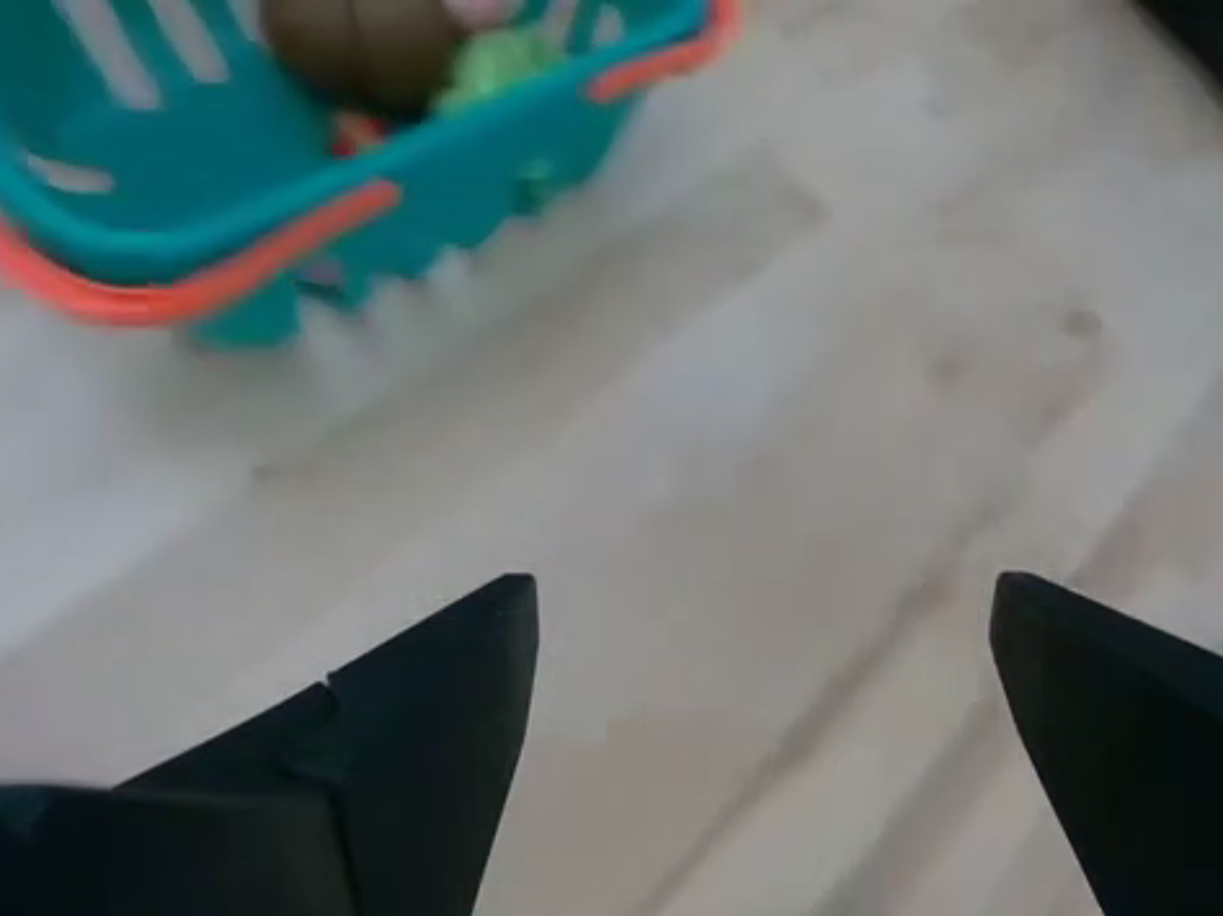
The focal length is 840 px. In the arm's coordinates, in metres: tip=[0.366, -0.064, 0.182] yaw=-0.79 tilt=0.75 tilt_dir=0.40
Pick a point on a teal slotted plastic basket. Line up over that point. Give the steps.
Teal slotted plastic basket: at (101, 246)
Spot straight below the gripper: (546, 705)
Offset right in the picture ≈ -0.123 m
Offset up in the picture ≈ 0.095 m
Picture right, in the arm's axes = (cos(yaw), sin(yaw)) = (cos(-0.79), sin(-0.79)) = (0.704, -0.710)
Picture up, in the arm's axes = (-sin(yaw), cos(yaw)) = (0.710, 0.704)
Move = offset right · picture right + offset up · picture up = -0.123 · (0.704, -0.710) + 0.095 · (0.710, 0.704) = (-0.019, 0.154) m
Target = tip + move = (0.366, -0.064) + (-0.019, 0.154) = (0.347, 0.090) m
Distance to move = √((-0.019)² + 0.154²) = 0.155 m
Lined up before the move (within 0.02 m)? 0.155 ≥ 0.02, so no
